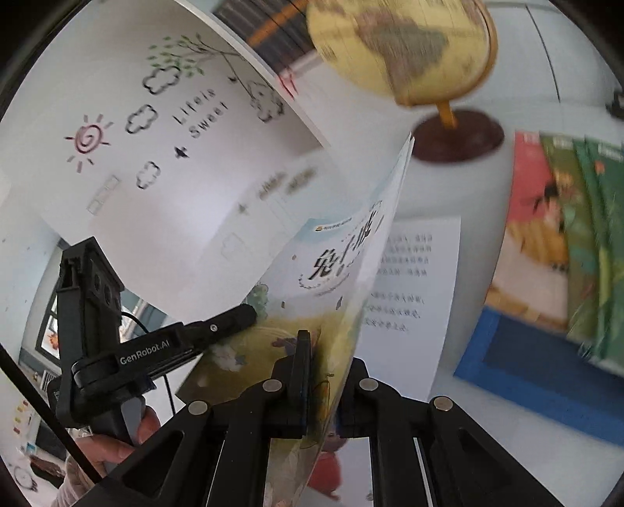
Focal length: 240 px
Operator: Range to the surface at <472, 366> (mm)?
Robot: 112
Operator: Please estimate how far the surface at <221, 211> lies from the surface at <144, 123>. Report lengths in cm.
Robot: 82.3
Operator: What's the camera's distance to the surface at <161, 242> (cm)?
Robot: 116.4
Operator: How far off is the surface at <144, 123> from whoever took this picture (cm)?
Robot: 96.5
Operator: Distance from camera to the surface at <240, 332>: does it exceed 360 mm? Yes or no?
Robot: No.
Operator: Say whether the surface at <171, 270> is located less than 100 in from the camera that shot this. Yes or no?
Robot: Yes.
